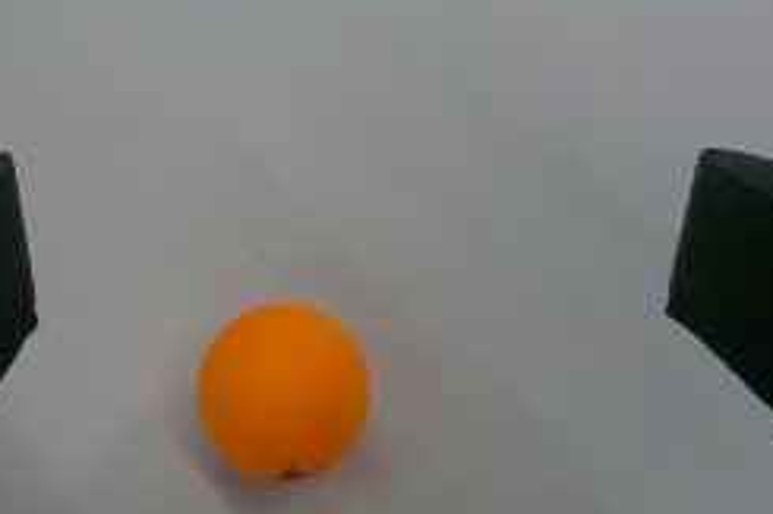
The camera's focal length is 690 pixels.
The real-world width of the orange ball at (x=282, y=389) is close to 4 cm.
